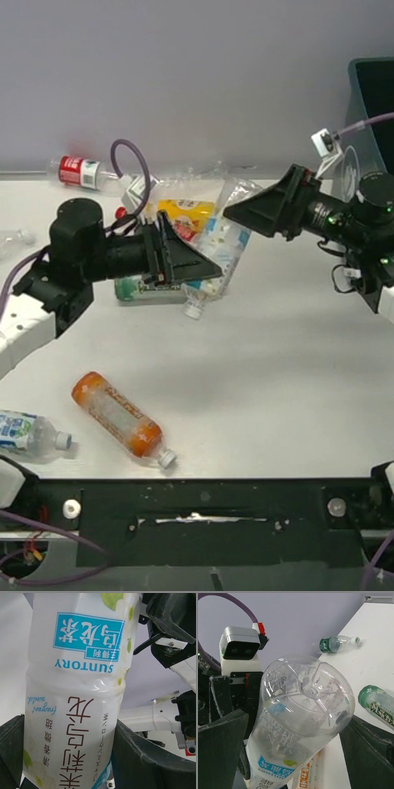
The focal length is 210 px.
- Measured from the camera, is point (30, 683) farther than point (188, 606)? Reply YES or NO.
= NO.
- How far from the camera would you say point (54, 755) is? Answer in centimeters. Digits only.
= 10.8
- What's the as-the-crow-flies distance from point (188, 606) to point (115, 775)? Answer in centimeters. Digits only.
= 13.7
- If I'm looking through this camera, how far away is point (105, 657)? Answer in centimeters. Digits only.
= 10.0
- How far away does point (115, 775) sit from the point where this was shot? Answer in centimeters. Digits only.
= 11.9
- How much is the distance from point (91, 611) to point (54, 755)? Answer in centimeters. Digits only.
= 7.5
